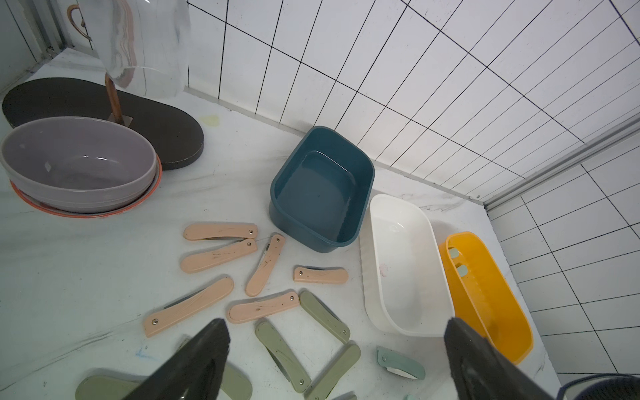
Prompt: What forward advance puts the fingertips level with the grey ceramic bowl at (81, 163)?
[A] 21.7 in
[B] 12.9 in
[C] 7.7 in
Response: C

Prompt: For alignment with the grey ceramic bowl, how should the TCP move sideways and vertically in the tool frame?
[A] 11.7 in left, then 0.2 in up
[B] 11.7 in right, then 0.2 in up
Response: A

